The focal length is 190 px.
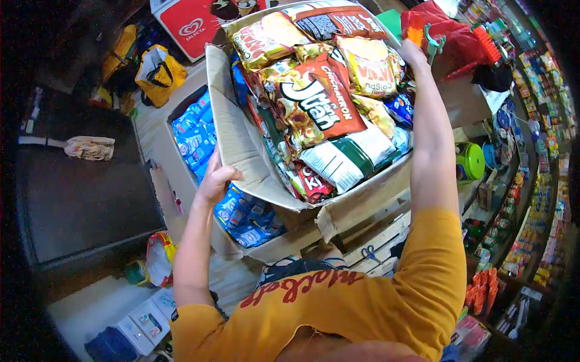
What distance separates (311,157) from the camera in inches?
11.93

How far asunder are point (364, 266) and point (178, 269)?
89.2cm

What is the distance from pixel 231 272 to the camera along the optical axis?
115.8 cm

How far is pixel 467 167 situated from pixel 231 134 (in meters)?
1.539

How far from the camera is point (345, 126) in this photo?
0.918 feet

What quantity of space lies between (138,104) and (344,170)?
199.5 cm

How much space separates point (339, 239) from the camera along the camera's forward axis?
1.086 metres

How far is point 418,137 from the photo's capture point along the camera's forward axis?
0.865ft

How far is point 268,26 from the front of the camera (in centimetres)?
25.1

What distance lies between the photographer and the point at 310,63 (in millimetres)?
252

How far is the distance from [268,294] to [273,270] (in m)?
0.374

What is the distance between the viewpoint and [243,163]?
0.350 metres

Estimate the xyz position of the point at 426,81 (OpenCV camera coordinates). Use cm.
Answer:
(23.4, -18.3, 24.9)

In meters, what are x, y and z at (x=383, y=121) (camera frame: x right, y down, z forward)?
(0.153, -0.107, 0.306)

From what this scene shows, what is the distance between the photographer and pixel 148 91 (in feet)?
3.375

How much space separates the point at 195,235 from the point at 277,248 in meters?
0.349

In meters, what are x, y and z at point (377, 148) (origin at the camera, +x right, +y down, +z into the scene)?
(0.134, -0.055, 0.299)

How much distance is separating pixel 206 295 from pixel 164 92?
4.835 feet
